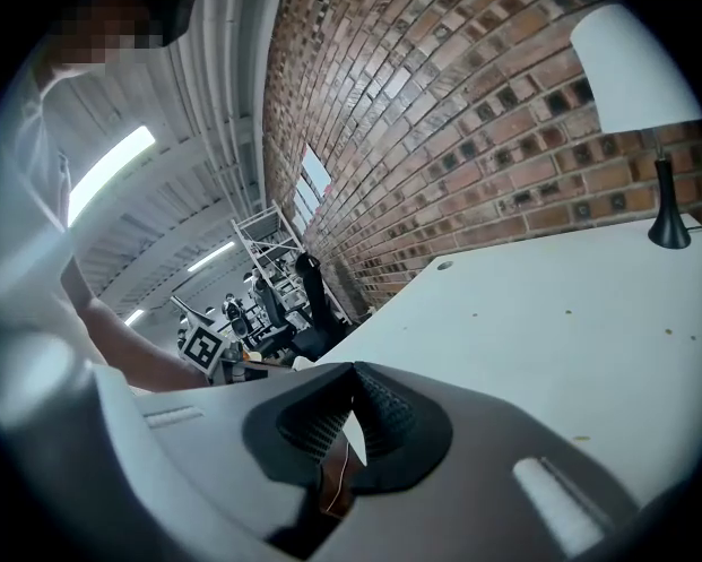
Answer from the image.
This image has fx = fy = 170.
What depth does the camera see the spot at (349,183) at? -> 2.7 feet.
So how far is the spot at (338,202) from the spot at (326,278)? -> 4.5 feet.
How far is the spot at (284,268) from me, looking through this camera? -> 7.6 feet.
